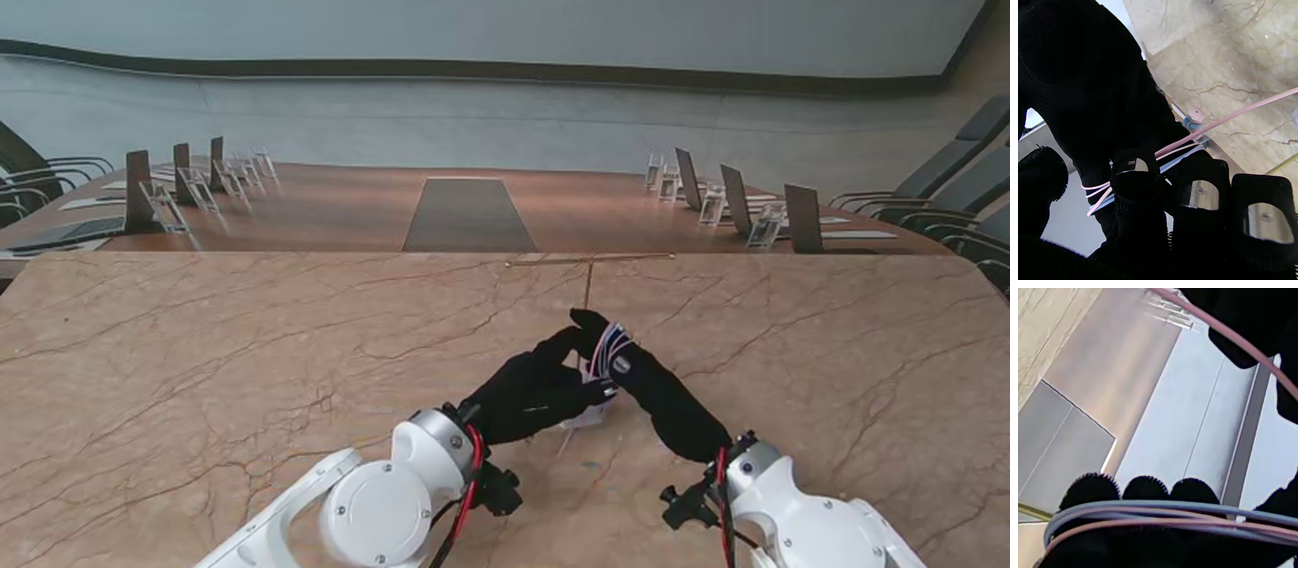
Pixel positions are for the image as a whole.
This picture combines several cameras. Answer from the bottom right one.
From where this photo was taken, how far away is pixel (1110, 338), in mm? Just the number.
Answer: 713
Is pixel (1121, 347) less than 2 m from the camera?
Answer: yes
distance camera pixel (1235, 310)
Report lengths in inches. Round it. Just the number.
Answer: 5
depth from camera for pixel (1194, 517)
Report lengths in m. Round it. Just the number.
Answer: 0.11
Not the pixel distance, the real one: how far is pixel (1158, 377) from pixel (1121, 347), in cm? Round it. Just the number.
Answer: 8
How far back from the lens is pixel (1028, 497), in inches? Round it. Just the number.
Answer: 22
